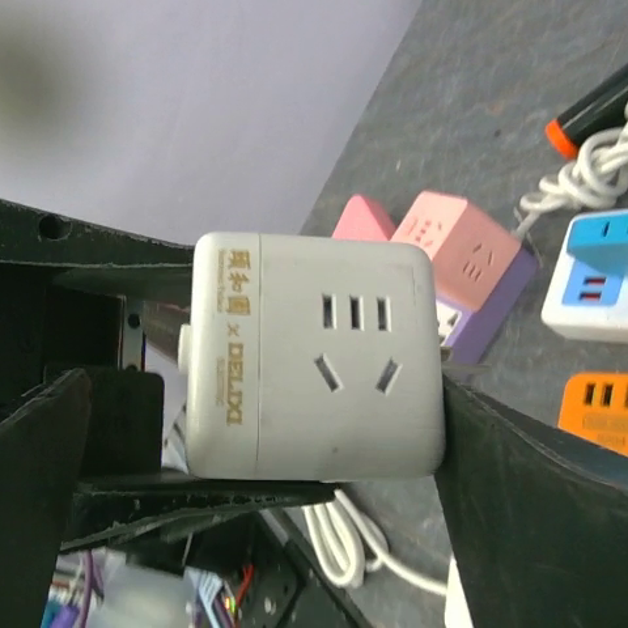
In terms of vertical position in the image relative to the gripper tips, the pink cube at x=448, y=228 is further up.
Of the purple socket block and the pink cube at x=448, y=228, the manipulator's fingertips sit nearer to the pink cube.
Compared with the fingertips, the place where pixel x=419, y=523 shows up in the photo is lower.
